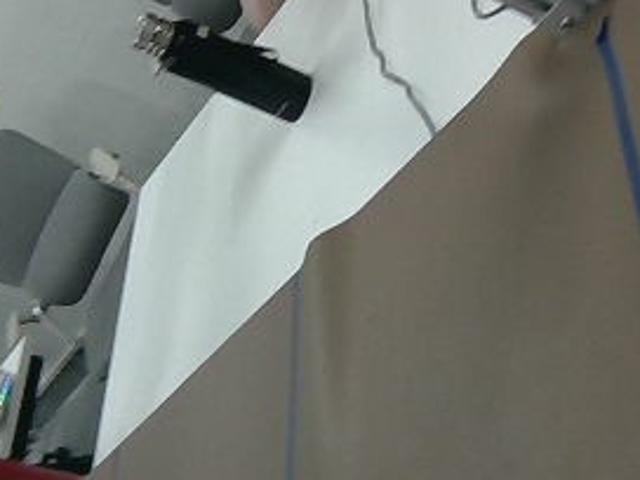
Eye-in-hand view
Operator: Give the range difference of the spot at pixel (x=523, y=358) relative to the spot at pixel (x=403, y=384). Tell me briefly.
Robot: My estimate is -11.2 centimetres.
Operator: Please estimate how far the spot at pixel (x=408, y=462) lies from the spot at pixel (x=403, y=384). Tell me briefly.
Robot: They're about 5.7 centimetres apart.
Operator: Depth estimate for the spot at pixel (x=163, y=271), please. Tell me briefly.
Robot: The depth is 169.5 centimetres.
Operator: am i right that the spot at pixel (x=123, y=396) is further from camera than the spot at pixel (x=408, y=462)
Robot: Yep.
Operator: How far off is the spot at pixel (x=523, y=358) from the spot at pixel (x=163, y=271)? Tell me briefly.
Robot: I get 111.1 centimetres.
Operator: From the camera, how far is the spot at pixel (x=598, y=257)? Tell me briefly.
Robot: That's 61.0 centimetres.
